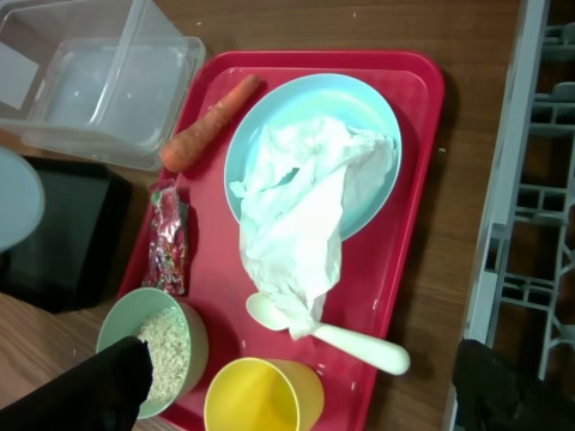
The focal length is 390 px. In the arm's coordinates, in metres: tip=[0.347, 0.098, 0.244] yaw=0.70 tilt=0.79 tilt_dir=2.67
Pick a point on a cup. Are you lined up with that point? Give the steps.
Cup: at (264, 393)
Where the gripper would land if it went straight down: (412, 337)
Error right in the picture ≈ -0.125 m
Error up in the picture ≈ -0.048 m
Picture right, in the arm's axes = (cos(yaw), sin(yaw)) = (cos(0.70), sin(0.70)) = (0.765, 0.644)
Picture up, in the arm's axes = (-sin(yaw), cos(yaw)) = (-0.644, 0.765)
Move = error right × picture right + error up × picture up = -0.125 × (0.765, 0.644) + (-0.048) × (-0.644, 0.765) = (-0.065, -0.117) m
Target = tip + move = (0.347, 0.098) + (-0.065, -0.117) = (0.282, -0.019) m
Distance to move = √((-0.065)² + (-0.117)²) = 0.134 m
Lined up (within 0.02 m)? 0.134 ≥ 0.02, so no
